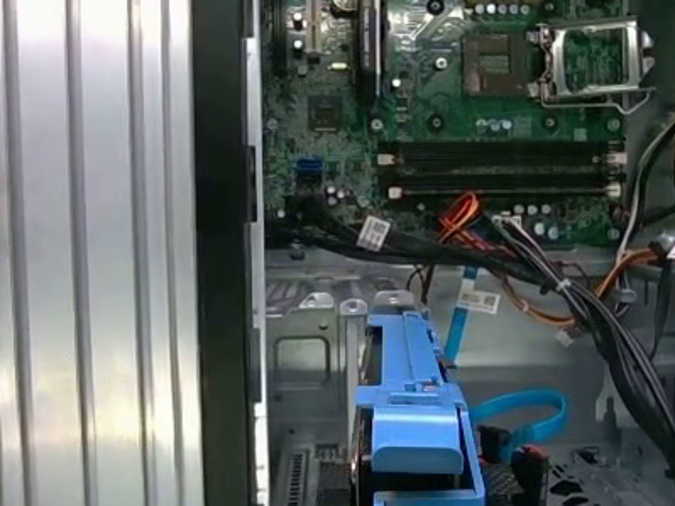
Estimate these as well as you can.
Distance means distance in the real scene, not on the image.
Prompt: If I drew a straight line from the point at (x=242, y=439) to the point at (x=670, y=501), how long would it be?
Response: Approximately 26.0 cm.

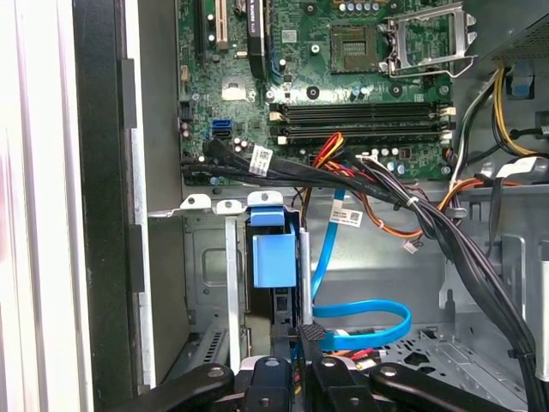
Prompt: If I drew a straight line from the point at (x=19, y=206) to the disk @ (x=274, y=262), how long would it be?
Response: Approximately 29.5 cm.

